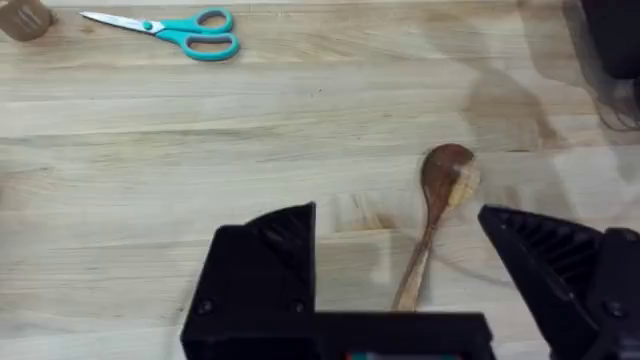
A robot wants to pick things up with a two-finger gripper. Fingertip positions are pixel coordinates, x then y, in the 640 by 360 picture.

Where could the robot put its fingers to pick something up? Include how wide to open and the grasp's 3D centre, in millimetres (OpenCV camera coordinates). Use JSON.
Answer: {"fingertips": [[425, 147], [473, 202]], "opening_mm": 90, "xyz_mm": [164, -11, 453]}

